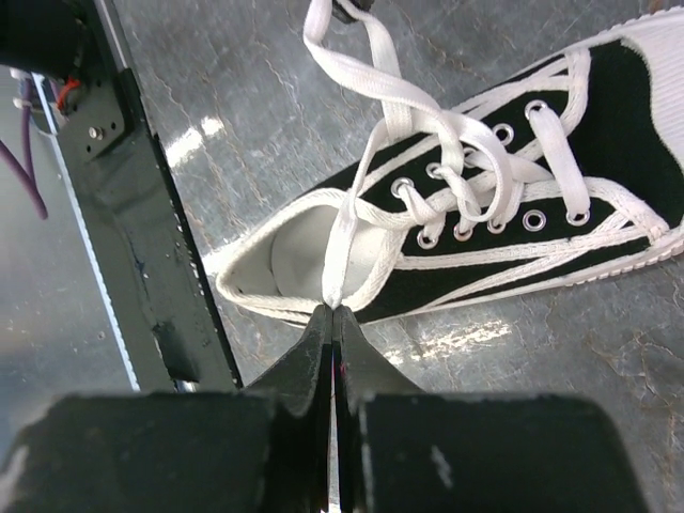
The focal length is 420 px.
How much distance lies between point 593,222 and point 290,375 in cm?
13.7

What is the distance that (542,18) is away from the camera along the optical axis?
198mm

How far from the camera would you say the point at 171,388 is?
354mm

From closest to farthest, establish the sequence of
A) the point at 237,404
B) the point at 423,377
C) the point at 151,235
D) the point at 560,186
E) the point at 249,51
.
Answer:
the point at 237,404
the point at 560,186
the point at 423,377
the point at 249,51
the point at 151,235

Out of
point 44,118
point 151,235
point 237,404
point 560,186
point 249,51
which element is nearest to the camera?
point 237,404

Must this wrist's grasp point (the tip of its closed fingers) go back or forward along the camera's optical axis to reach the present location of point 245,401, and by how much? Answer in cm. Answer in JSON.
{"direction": "back", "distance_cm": 11.5}

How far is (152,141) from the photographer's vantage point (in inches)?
13.28

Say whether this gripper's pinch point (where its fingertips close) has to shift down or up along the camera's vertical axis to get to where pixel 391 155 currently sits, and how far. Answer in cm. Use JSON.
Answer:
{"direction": "up", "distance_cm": 6.2}

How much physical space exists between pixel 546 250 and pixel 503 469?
6.10 inches

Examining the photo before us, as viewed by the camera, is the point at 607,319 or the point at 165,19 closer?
the point at 607,319

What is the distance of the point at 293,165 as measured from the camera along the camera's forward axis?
10.84 inches

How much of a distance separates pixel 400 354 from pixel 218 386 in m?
0.160

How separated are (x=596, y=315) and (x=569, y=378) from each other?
0.116 ft

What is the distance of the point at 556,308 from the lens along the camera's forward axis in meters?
0.209

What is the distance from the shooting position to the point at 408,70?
9.13 inches

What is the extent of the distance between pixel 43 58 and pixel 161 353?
25.5 centimetres

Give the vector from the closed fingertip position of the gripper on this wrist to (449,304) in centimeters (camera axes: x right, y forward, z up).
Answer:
(5.3, 4.5, -0.1)

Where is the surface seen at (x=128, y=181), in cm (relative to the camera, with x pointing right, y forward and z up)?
(-18.0, 35.4, 6.5)

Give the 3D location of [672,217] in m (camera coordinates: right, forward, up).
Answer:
(0.123, 0.153, 0.015)

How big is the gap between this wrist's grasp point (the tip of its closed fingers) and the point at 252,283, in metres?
0.075

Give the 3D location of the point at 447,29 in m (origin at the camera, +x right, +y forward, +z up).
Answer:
(0.057, 0.219, 0.121)

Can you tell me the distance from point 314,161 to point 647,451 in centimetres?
23.4

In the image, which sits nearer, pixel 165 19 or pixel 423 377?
pixel 423 377

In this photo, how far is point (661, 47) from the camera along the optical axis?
14.8 centimetres

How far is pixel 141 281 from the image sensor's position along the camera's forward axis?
1.179 ft

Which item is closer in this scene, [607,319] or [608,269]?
[608,269]

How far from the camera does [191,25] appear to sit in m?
0.305
